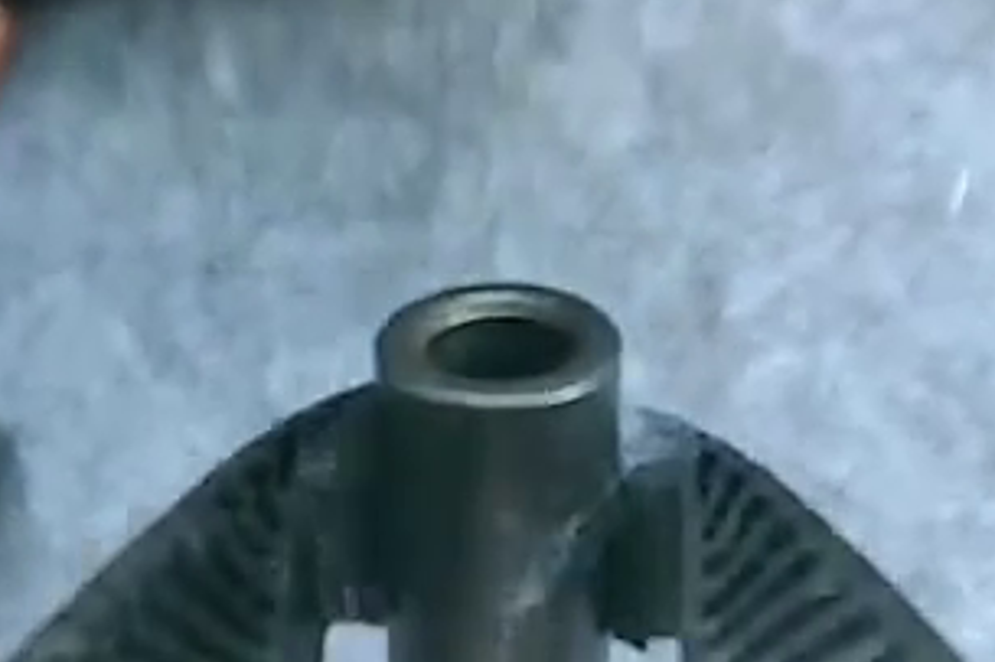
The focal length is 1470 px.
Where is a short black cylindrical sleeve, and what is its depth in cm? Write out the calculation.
Location: (494, 513)
Edge pixels: (383, 529), (592, 529)
Size in the image = 592 - 383 = 209 px
Actual size: about 1.5 cm
Depth = focal length * actual size / size in the image = 1470 * 1.5 / 209 = 10.6 cm
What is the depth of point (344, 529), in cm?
10.7
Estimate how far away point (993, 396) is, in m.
0.166
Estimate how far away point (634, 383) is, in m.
0.163
